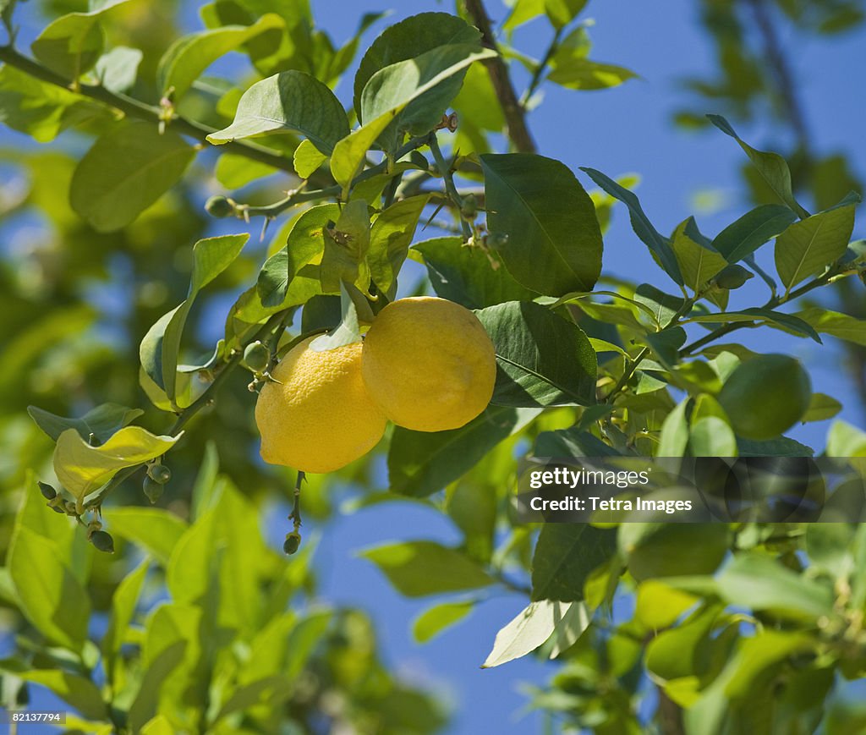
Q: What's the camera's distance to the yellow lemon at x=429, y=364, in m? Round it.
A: 0.69 meters
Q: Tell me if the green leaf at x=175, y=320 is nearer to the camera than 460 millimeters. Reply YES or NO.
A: NO
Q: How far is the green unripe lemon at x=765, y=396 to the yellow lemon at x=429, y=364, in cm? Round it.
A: 16 centimeters
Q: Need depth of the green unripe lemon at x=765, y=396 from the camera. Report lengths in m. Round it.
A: 0.63 meters
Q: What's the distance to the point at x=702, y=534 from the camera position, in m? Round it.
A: 0.60 meters
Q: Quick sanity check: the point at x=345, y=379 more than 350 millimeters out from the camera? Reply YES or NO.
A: YES
